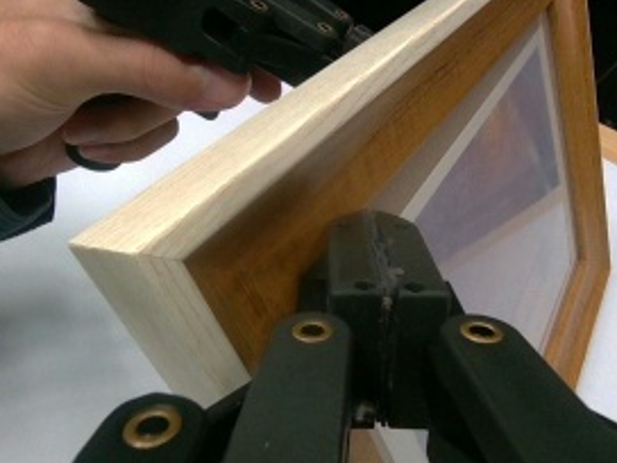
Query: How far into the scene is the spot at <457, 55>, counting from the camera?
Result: 16.0cm
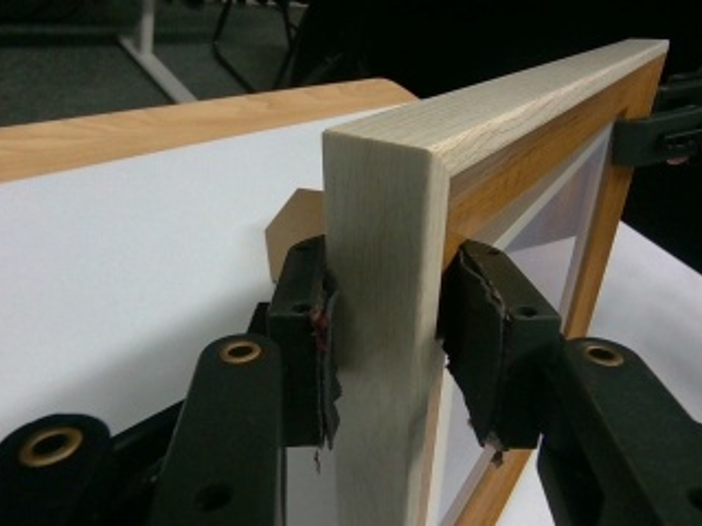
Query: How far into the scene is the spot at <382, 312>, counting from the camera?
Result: 8.9cm
